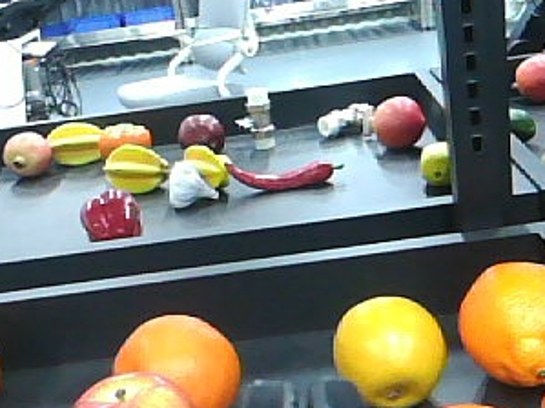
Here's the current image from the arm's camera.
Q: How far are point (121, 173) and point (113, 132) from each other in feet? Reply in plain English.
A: Close to 0.5 feet.
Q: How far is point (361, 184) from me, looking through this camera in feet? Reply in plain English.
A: Its depth is about 4.0 feet.
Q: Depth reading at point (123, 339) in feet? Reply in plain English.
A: 2.7 feet or so.
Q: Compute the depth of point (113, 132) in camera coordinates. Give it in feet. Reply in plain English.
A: Close to 4.8 feet.
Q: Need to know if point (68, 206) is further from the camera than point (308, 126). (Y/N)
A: N
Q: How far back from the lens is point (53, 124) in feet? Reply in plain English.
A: Somewhere near 5.1 feet.
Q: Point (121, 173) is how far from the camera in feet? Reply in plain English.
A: 4.3 feet, roughly.
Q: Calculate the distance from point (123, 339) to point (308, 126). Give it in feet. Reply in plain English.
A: Somewhere around 2.6 feet.
